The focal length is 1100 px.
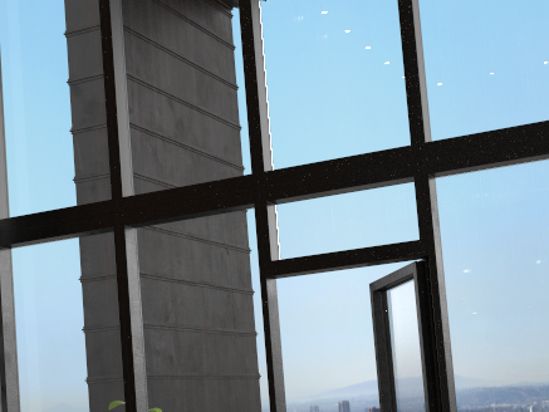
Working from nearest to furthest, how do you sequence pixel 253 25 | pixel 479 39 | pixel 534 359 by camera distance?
pixel 534 359
pixel 479 39
pixel 253 25

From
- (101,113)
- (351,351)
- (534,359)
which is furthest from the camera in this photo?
(351,351)

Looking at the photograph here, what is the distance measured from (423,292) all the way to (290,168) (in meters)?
0.93

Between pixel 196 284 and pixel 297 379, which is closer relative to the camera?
pixel 196 284

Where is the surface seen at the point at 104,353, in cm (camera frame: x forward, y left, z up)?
(606, 95, -82)

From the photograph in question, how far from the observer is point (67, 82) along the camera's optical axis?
6.42 meters

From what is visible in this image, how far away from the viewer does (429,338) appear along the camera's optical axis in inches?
209

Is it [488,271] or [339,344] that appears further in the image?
[339,344]

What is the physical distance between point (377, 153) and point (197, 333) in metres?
1.36

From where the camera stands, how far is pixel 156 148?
20.0 feet

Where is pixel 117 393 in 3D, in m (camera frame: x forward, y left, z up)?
(5.99, 0.87, -1.04)

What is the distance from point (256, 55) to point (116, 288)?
1.49 m

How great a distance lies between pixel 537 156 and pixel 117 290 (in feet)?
7.63

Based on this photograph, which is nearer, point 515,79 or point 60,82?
point 515,79

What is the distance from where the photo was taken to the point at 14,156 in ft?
21.3

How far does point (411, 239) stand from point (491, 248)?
0.40 metres

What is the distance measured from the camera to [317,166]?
5.58m

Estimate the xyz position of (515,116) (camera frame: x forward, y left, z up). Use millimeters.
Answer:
(5311, -1144, 418)

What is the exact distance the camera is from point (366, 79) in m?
5.65

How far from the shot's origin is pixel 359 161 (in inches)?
216

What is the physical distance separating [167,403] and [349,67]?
2.02 metres

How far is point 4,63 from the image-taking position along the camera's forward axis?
6.63 m

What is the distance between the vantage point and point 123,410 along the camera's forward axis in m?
5.96
